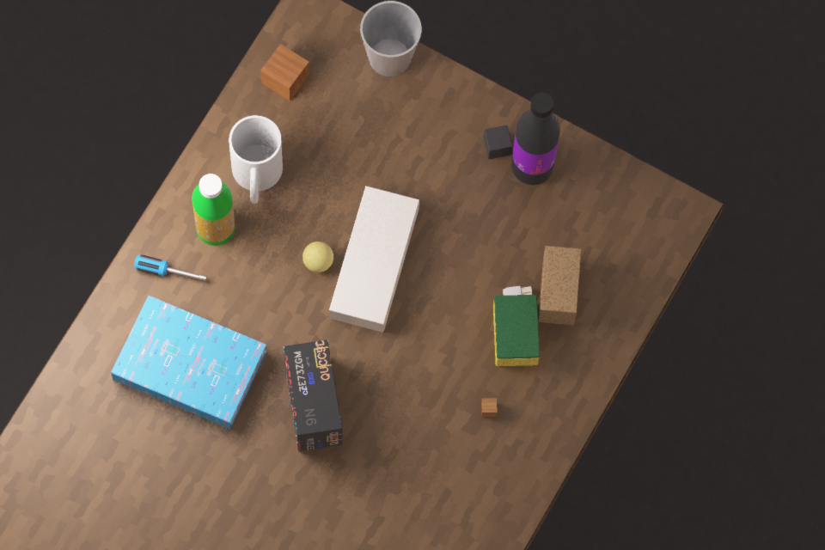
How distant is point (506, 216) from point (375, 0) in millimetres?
1131

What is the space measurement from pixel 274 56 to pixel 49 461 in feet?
2.147

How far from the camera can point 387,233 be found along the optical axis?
425.4 centimetres

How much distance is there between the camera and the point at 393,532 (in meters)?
4.152

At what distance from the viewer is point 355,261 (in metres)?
4.240

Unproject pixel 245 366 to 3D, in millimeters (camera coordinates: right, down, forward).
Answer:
(-228, 125, 4192)

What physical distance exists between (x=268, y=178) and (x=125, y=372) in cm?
34.1

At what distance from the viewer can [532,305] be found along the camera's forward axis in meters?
4.220

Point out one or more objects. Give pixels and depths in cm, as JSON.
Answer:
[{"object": "mug", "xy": [256, 154], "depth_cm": 432.5}, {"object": "box", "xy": [559, 285], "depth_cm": 421.5}]

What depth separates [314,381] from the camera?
4.140 metres

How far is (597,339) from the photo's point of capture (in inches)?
167.27

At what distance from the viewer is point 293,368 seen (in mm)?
4145

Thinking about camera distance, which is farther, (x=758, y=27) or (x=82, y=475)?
(x=758, y=27)

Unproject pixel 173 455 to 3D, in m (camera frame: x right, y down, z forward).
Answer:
(-0.326, 0.247, 4.182)

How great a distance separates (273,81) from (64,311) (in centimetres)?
96.7

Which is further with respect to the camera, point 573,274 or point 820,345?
point 820,345

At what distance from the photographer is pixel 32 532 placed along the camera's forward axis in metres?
4.142
